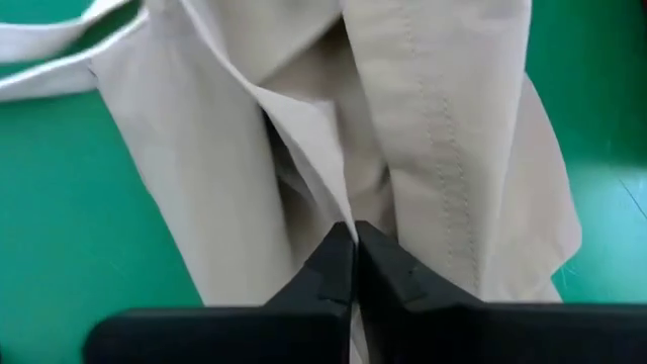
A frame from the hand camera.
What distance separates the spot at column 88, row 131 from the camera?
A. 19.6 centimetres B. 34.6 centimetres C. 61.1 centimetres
A. 19.6 centimetres
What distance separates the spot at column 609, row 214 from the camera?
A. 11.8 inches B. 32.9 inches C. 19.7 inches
A. 11.8 inches
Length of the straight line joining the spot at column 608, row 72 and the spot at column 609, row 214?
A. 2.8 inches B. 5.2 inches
B. 5.2 inches
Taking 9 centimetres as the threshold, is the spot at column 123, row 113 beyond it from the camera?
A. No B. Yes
B. Yes
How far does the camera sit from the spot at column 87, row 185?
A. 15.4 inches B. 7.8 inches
B. 7.8 inches
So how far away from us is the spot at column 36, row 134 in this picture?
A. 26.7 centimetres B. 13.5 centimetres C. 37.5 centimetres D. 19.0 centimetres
D. 19.0 centimetres
